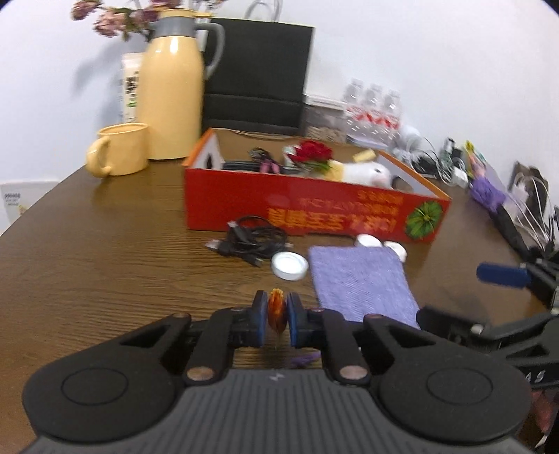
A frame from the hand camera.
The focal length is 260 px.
How much more distant than the point at (122, 321) is the point at (312, 264)? That's about 86 mm.
Estimate the distance that separates the point at (144, 140) and the point at (312, 264). About 365 mm apart.
Can you tell how far the point at (152, 177) is from the camera? It's 390 mm away.
Estimate the camera's range to the point at (354, 137). Roughly 643 mm from the viewpoint.
Tell me the distance from the viewpoint to the point at (390, 99). About 659 mm.
In this image, is the point at (181, 43) over 270 mm away from the camera? Return a boolean. True
how far away is the point at (144, 140) from the camera in this shot Roughly 399 mm.
What's the distance between the point at (390, 99) and the point at (122, 321)? ~820 mm
